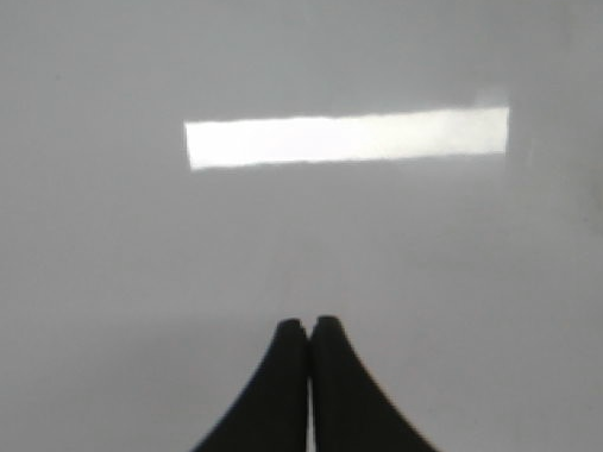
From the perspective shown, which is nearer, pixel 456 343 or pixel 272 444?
pixel 272 444

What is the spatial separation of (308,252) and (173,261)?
5.3 cm

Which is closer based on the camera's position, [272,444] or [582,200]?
[272,444]

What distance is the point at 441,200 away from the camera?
0.761 feet

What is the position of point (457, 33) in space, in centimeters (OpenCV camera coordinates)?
(6.7, -8.3, 24.9)

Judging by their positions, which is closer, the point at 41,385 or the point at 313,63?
the point at 41,385

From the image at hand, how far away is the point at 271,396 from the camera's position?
8.5 cm

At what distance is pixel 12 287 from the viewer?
0.231 meters

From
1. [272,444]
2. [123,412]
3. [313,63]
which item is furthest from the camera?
[313,63]

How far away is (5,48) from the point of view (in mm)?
255

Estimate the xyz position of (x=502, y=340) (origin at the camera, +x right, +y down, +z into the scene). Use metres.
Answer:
(0.075, 0.043, 0.220)

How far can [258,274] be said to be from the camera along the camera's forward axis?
22.8 centimetres

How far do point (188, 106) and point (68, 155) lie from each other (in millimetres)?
53

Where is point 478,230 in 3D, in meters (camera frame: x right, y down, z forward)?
(0.070, 0.002, 0.229)

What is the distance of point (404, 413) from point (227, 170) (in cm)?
11.6

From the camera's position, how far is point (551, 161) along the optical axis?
0.770 ft

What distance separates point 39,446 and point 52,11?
180mm

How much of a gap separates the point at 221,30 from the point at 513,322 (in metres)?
0.170

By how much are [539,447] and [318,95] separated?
159 mm

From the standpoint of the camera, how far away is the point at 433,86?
0.800ft

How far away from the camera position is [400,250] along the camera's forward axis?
228 millimetres

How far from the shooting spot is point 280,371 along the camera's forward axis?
0.092 m

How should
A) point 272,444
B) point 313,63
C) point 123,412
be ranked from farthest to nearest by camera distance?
1. point 313,63
2. point 123,412
3. point 272,444
